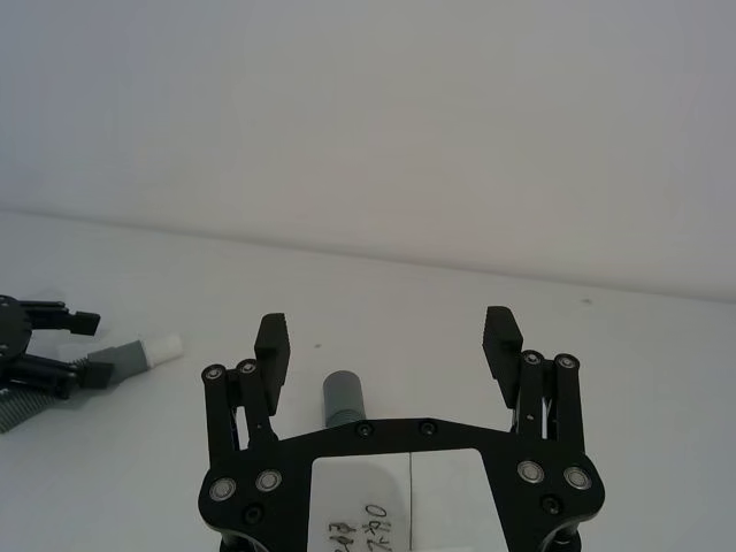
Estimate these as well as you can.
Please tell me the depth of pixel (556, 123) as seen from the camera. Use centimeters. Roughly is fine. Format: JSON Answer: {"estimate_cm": 40}
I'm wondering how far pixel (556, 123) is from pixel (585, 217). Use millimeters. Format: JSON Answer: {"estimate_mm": 100}
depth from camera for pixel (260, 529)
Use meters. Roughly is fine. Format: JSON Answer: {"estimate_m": 0.10}
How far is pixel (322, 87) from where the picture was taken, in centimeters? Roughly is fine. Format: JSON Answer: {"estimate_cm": 42}
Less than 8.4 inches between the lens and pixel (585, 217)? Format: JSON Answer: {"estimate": false}
